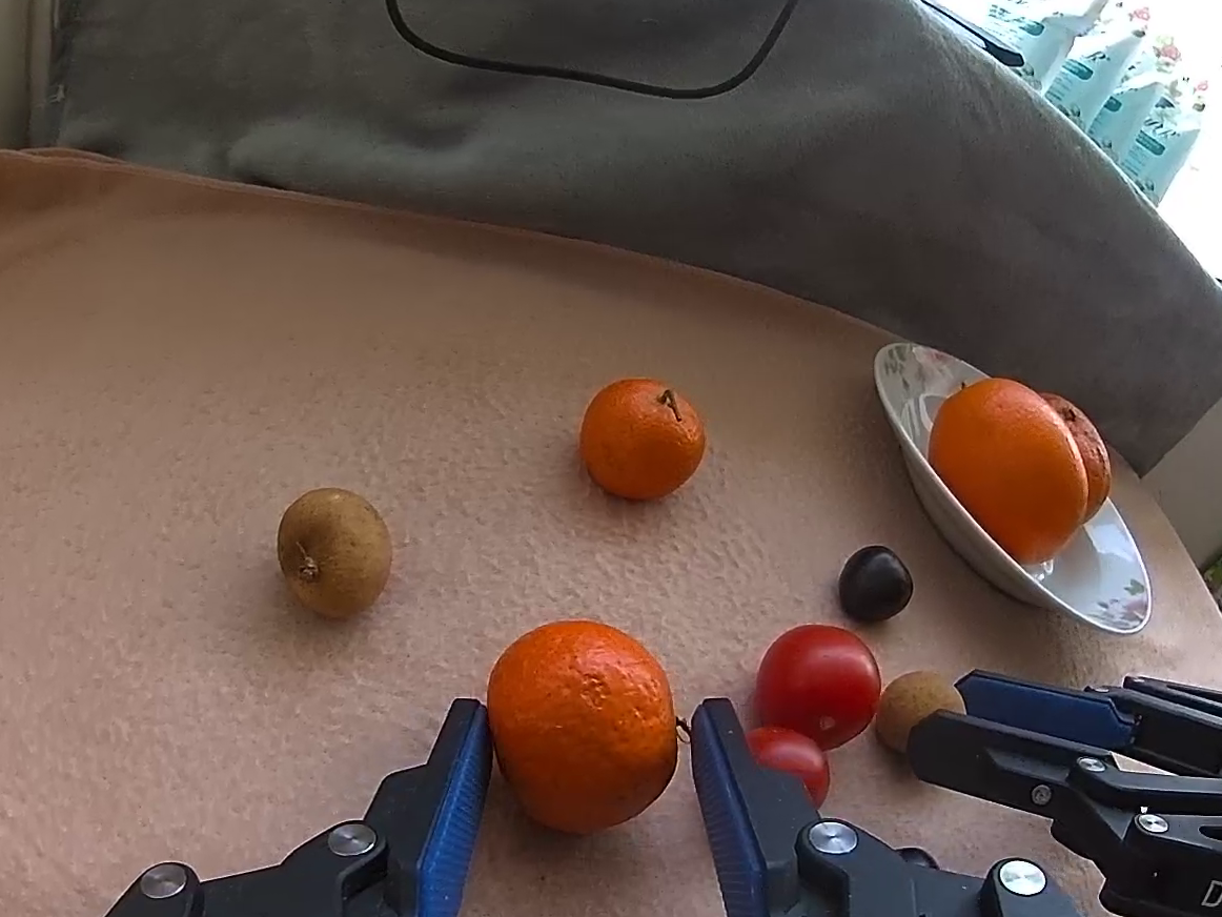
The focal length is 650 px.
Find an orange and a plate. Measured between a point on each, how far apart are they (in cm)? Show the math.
Orange: pixel (578, 702), depth ≈ 10.6 cm
Plate: pixel (1098, 578), depth ≈ 24.1 cm
Gap across the image ≈ 24.6 cm
Depth gap = 24.1 - 10.6 = 13.5 cm
Total distance = sqrt(gap across the image^2 + depth gap^2) = sqrt(24.6^2 + 13.5^2) = 28.1 cm
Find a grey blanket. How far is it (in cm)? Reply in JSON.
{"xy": [881, 176], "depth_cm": 23.9}
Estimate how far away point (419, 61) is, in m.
0.201
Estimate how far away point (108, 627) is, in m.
0.114
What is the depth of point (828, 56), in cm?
20.5
